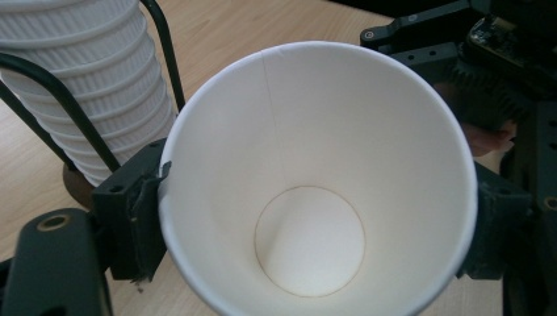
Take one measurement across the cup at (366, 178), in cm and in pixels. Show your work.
Real size ~ 7.9 cm
Edges: (166, 178), (476, 178)
Size in pixels = 476 - 166 = 310 px
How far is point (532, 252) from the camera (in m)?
0.06
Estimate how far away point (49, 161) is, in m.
0.24
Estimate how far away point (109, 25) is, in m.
0.13
